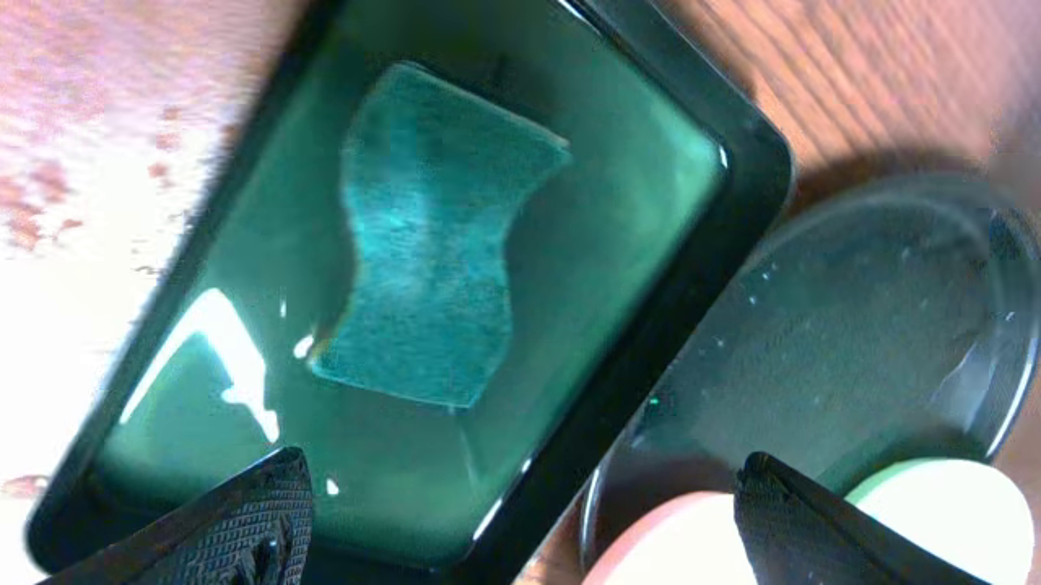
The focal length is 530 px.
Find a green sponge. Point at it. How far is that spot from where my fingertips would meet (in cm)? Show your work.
Where the fingertips would meet: at (522, 481), depth: about 9.5 cm
Green sponge: at (449, 160), depth: about 17.8 cm
Forward = object depth - fingertip depth = 17.8 - 9.5 = 8.3 cm
Right of the fingertips: about -2.5 cm
Down from the fingertips: about -7.9 cm
Total distance = sqrt(forward^2 + right^2 + down^2) = sqrt(8.3^2 + (-2.5)^2 + (-7.9)^2) = 11.7 cm
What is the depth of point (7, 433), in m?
0.190
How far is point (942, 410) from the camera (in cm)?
39.0
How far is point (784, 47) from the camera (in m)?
0.239
